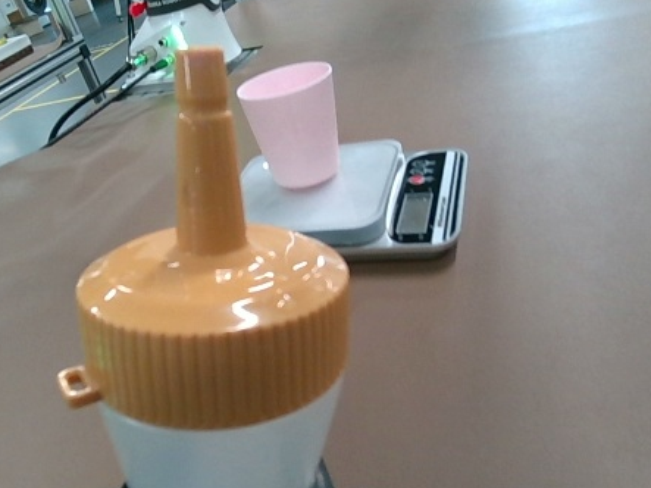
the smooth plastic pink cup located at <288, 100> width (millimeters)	67
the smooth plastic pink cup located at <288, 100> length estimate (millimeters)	105
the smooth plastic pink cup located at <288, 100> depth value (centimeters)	41.5
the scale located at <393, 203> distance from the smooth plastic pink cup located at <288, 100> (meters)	0.112
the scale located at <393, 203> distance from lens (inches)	17.3
